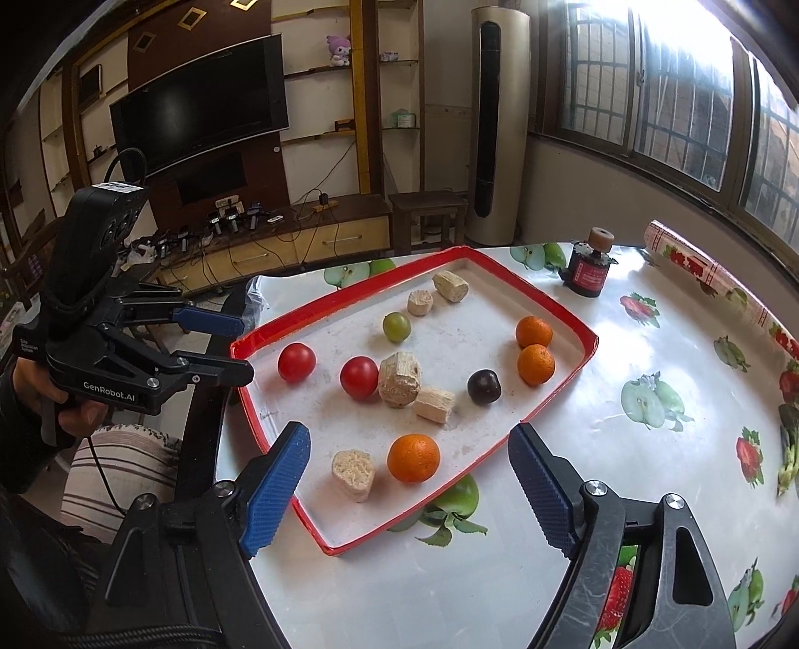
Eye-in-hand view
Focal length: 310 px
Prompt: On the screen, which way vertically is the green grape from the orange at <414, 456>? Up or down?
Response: Up

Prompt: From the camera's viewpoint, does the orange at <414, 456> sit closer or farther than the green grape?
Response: Closer

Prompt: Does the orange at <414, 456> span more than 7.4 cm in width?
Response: Nope

